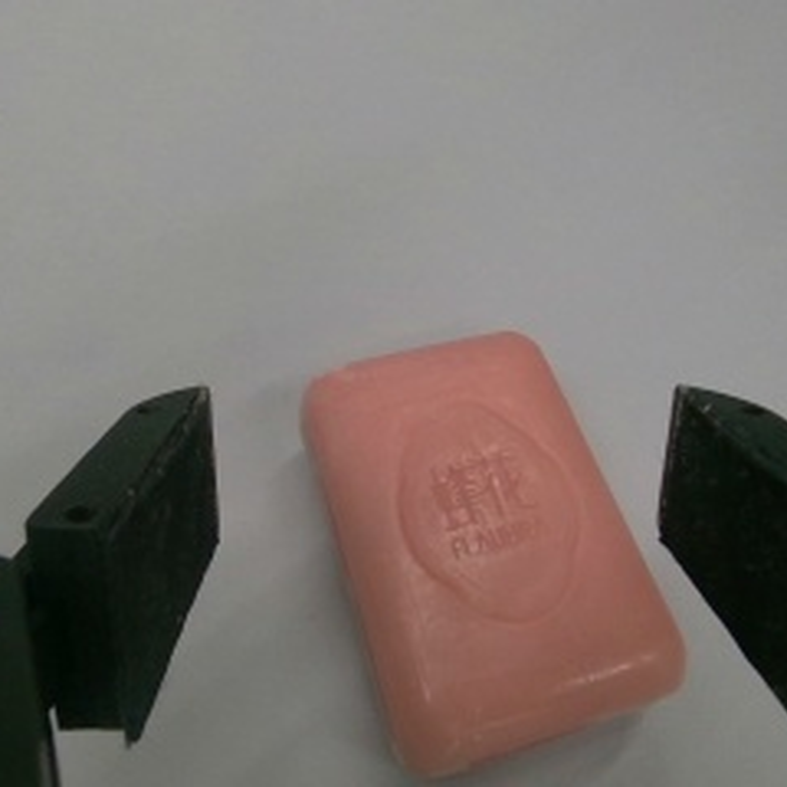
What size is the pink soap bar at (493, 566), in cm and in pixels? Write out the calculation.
Physical size ≈ 7.4 cm
Edge pixels: (417, 352), (553, 735)
Apparent size = sqrt((553 - 417)^2 + (735 - 352)^2) = 406 px
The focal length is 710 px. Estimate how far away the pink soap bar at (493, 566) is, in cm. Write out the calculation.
Distance = focal length * physical size / apparent size = 710 * 7.4 / 406 = 12.9 cm
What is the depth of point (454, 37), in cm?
24.9
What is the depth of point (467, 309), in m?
0.188
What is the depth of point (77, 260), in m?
0.189
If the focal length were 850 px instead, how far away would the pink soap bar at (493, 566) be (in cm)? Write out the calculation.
Distance = focal length * physical size / apparent size = 850 * 7.4 / 406 = 15.5 cm
